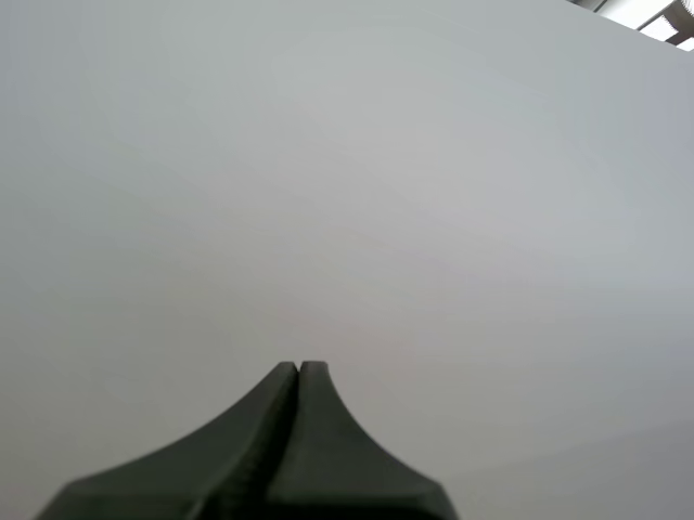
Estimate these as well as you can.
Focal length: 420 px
Please tell me the depth of the spot at <84, 404> as seen from the camera. Use a full sentence.
The spot at <84, 404> sits 35.0 centimetres from the camera.
Does the spot at <446, 147> fall at a range of less than 70 centimetres from the camera? Return a boolean.
True
How far is the spot at <465, 341> from where the picture was taken? Use a full sentence.
Along the camera's viewing axis, the spot at <465, 341> is 33.4 centimetres out.
